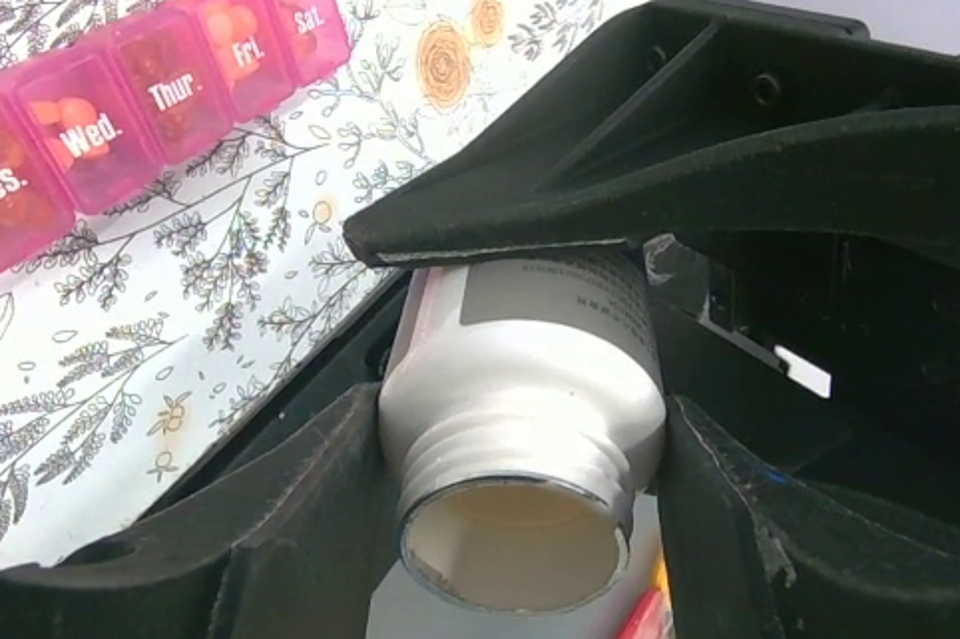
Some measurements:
Test: the white bottle at x=520, y=409 width greater than 2 centimeters? -> Yes.
Give me the depth of the organizer at x=64, y=134. Answer in cm. Roughly is fine. -> 20 centimeters, roughly.
